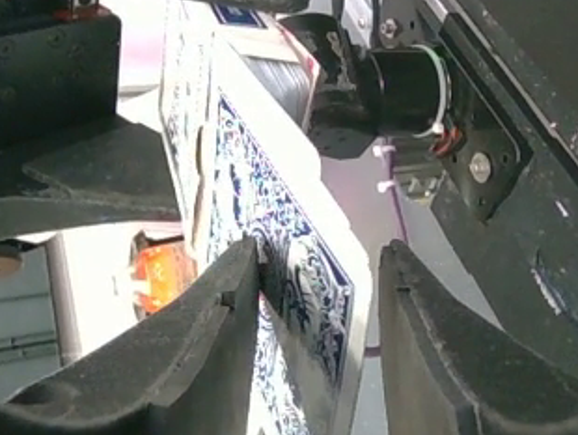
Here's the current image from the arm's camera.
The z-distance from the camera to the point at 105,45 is 23.4 cm.
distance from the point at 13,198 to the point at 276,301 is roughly 11.0 cm
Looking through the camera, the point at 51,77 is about 22.8 cm away.
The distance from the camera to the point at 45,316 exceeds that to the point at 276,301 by 236.1 cm.
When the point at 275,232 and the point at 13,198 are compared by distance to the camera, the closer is the point at 275,232.
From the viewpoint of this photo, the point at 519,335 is 47.0 cm away.
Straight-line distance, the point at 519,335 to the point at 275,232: 36.8 cm.
